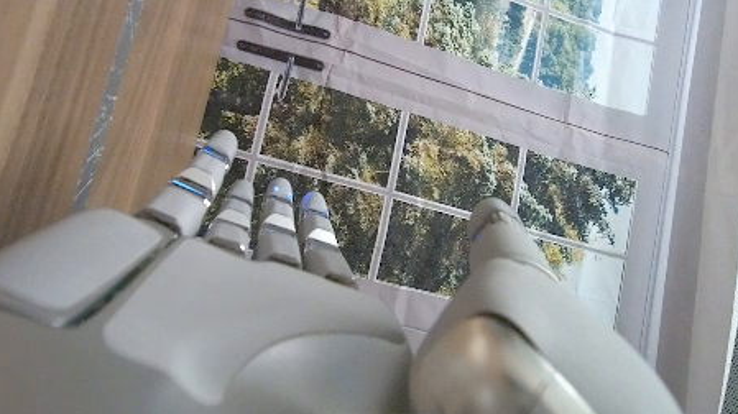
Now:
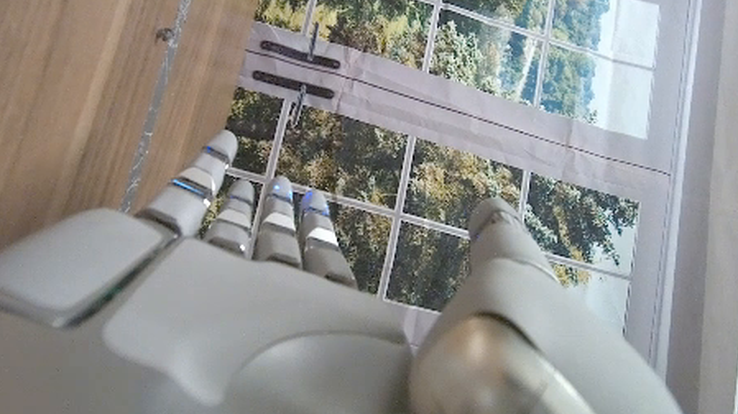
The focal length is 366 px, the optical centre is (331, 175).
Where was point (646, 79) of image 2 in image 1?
[647, 53]
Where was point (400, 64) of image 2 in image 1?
[393, 35]
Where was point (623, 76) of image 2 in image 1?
[624, 50]
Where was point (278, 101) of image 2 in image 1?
[264, 73]
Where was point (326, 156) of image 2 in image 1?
[315, 132]
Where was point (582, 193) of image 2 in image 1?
[579, 171]
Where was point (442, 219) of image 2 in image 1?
[436, 197]
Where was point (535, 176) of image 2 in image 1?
[531, 154]
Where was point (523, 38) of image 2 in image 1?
[522, 9]
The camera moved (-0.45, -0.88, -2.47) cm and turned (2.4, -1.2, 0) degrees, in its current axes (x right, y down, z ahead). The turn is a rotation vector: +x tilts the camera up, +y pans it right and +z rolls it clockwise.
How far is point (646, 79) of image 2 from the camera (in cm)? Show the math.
Same point in image 1: (647, 53)
Lens distortion: small, but non-square pixels can throw off triangulation
Depth: about 63.6 cm
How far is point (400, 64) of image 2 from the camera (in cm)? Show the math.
Same point in image 1: (393, 35)
Lens distortion: small, but non-square pixels can throw off triangulation
Depth: about 58.3 cm
